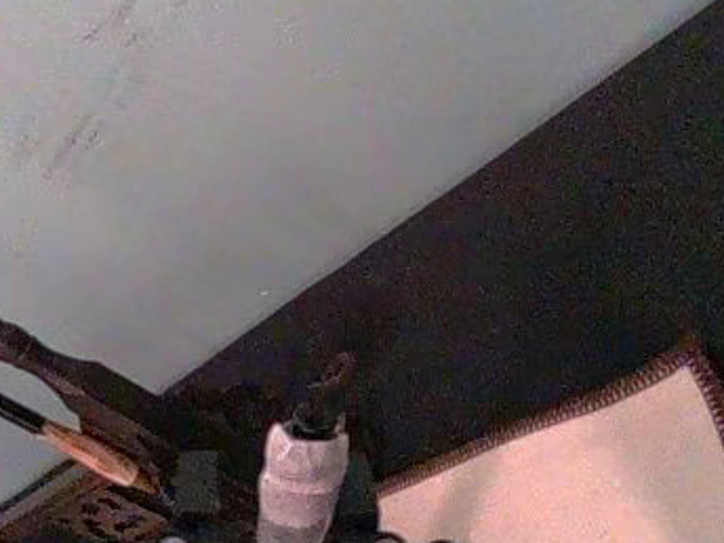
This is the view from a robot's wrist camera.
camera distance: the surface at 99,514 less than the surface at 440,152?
yes
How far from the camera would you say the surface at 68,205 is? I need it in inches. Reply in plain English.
The photo places the surface at 68,205 at a depth of 17.9 in.
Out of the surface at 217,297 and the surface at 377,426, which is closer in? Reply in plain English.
Comparing how far the surface at 217,297 and the surface at 377,426 are from the camera, the nearer is the surface at 377,426.
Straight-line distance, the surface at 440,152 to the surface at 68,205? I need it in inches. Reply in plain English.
The estimated distance from the surface at 68,205 to the surface at 440,152 is 8.3 in.
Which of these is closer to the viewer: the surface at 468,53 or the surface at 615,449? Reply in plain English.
In the comparison between the surface at 468,53 and the surface at 615,449, the closer to the camera is the surface at 615,449.
